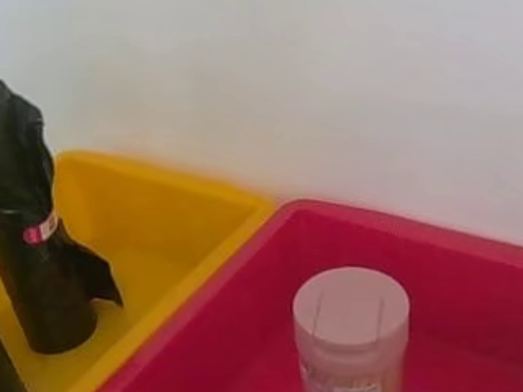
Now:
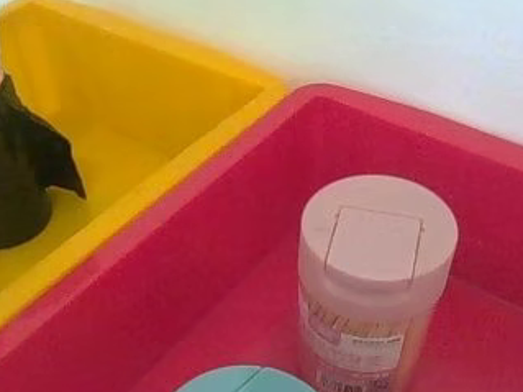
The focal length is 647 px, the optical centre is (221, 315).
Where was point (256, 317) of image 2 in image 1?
[270, 386]
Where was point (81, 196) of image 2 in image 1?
[118, 304]
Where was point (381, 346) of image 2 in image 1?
out of view
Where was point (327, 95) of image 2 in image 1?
[307, 208]
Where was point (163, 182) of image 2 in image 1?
[187, 289]
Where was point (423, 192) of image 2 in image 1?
[384, 275]
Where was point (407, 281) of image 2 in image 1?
[374, 342]
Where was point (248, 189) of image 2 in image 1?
[252, 286]
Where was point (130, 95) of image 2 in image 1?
[151, 221]
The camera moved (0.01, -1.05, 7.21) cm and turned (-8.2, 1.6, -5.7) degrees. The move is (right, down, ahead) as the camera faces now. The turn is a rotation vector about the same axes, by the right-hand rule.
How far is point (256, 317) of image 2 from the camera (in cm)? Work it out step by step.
Match in image 1: (270, 386)
Lens distortion: small
With the camera's turn undone = (270, 386) rotated by (8.2, -1.6, 5.7) degrees = (249, 297)
Disparity in y = 297 - 317 = -20 px
Pixels from centre = 297 - 315 = -18 px
Depth = (focal length × move down - pixels from centre × move ahead) / disparity = (647 × (-1.05) - (-18) × 7.21) / (-20) = (-679.35 - (-129.78)) / (-20) = -549.57 / (-20) = 27.5 cm
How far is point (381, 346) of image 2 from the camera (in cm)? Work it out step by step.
Match in image 1: out of view, so can't triangulate
Estimated depth ≈ 21.5 cm
